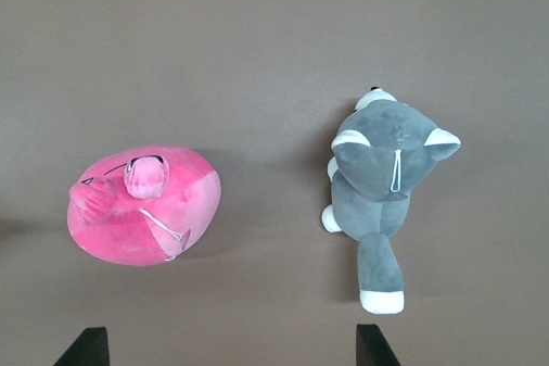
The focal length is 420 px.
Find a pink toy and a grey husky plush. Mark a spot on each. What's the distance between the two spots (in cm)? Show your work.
Pink toy: pixel (143, 204), depth ~ 44.0 cm
Grey husky plush: pixel (386, 146), depth ~ 45.2 cm
Difference across the image ~ 26.5 cm
Depth difference = 45.2 - 44.0 = 1.2 cm
Distance = sqrt(difference across the image**2 + depth difference**2) = sqrt(26.5**2 + 1.2**2) = 26.5 cm
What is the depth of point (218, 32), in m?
0.589
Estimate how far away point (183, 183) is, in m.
0.460
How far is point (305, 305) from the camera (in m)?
0.619
